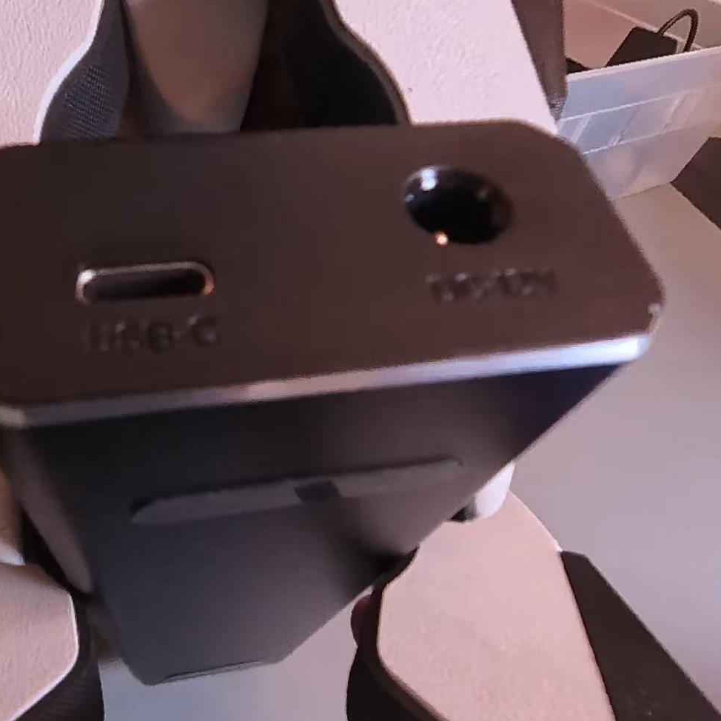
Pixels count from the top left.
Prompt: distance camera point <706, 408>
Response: 35.4 cm

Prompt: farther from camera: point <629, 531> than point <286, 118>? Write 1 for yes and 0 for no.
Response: 1

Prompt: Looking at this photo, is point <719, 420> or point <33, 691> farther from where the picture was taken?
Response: point <719, 420>

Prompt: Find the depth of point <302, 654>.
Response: 19.4 cm

